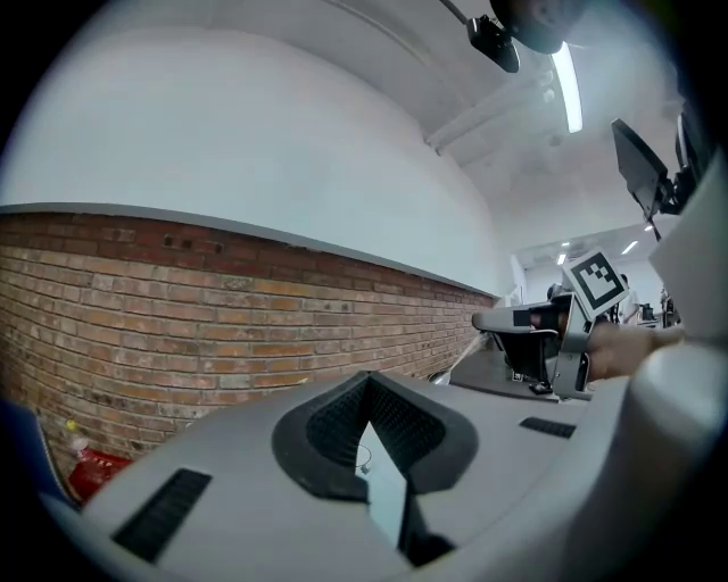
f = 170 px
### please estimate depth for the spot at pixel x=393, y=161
I'd say 90.6 cm.

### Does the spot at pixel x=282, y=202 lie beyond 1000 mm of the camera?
no

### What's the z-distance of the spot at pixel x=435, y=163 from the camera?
About 130.9 cm from the camera.

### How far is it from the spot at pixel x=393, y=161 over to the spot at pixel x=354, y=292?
Roughly 83.9 cm in a straight line.

